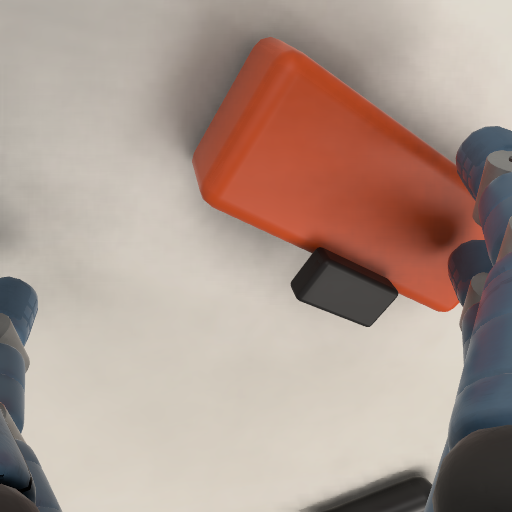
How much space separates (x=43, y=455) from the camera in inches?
8.81

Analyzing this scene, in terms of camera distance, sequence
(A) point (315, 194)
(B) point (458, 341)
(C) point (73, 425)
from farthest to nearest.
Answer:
(B) point (458, 341)
(C) point (73, 425)
(A) point (315, 194)

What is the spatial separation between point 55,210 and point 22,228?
0.014 metres

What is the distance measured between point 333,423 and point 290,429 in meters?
0.028

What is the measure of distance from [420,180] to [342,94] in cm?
4.0

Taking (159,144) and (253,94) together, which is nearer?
(253,94)

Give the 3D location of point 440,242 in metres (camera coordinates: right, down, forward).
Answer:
(0.066, -0.005, 0.155)

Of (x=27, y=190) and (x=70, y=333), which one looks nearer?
(x=27, y=190)

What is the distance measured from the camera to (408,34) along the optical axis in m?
0.147

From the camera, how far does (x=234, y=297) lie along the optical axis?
0.194 meters

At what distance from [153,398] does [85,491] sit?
0.083m

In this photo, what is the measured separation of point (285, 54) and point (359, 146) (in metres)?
0.034

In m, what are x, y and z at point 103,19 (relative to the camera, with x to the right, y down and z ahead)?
(-0.044, -0.068, 0.126)

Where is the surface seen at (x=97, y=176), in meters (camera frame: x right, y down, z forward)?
(-0.055, -0.027, 0.151)

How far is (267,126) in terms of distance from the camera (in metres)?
0.118

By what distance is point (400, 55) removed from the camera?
15.1 centimetres

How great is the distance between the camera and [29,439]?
0.705 feet

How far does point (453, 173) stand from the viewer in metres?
0.141

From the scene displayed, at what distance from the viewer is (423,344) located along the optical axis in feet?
0.795

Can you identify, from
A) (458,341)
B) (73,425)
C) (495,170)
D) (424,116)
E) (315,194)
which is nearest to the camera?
(495,170)

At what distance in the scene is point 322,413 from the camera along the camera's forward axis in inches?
10.14

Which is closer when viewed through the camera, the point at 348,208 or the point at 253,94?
the point at 253,94

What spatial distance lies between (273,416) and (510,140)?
19.1 cm
